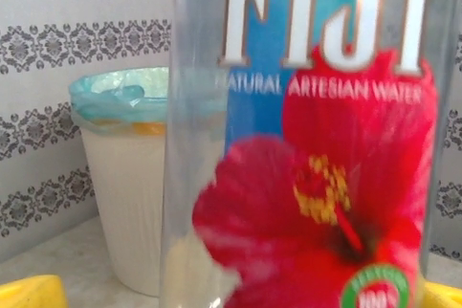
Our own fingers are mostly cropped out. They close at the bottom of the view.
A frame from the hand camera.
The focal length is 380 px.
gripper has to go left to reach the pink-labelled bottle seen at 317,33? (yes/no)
No
